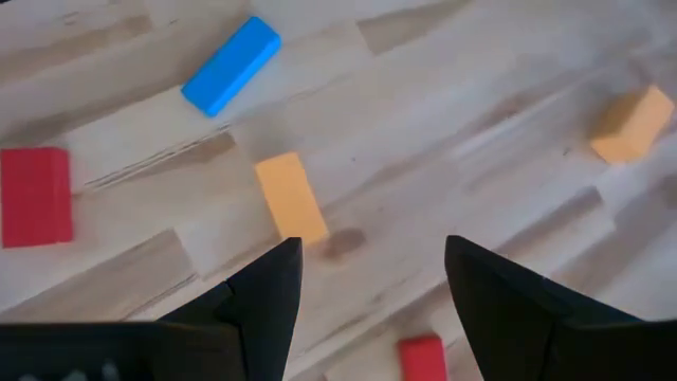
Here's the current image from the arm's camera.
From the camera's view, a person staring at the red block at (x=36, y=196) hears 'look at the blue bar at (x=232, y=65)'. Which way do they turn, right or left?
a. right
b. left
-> a
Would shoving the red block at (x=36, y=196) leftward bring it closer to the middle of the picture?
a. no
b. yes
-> a
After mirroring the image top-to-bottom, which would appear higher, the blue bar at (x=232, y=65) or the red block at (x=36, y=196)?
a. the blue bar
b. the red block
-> b
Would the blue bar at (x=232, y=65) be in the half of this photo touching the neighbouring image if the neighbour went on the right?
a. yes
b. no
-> b
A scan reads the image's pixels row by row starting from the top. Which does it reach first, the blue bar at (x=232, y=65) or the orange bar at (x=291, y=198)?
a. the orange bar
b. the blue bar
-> b
